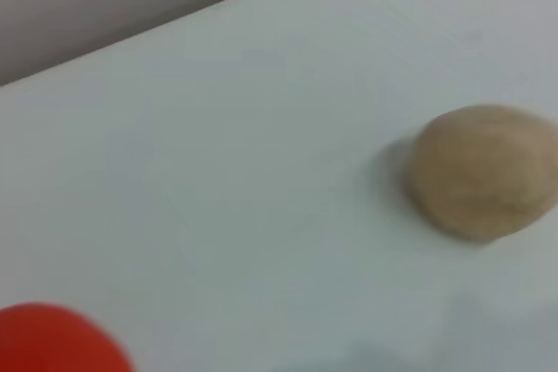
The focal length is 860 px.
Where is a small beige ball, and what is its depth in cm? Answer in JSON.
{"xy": [493, 167], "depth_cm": 34.3}
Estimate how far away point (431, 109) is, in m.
0.405
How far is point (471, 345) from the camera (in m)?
0.341
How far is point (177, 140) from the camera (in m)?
0.358
